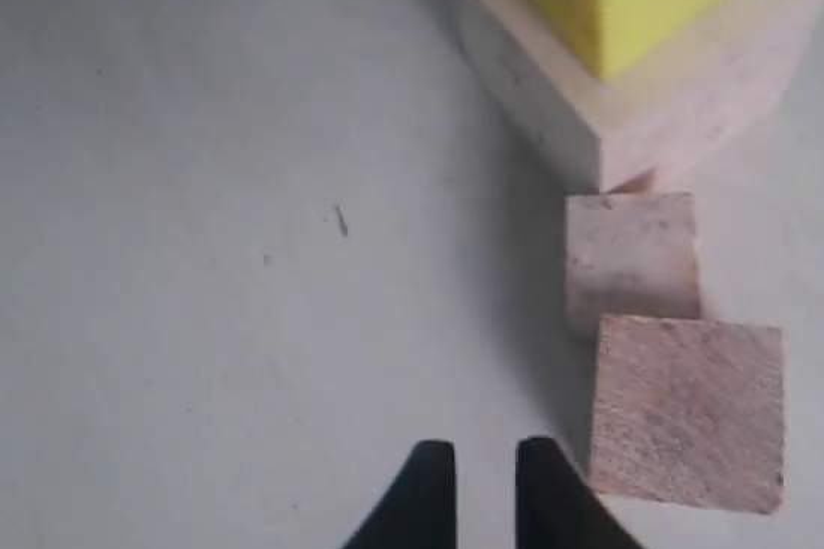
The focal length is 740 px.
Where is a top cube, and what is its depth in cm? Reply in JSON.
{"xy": [610, 9], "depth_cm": 16.2}
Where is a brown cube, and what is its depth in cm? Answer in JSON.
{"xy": [686, 414], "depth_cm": 19.7}
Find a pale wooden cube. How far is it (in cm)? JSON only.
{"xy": [631, 243], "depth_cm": 22.0}
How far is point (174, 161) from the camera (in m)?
0.301
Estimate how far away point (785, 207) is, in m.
0.258
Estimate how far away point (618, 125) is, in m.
0.191
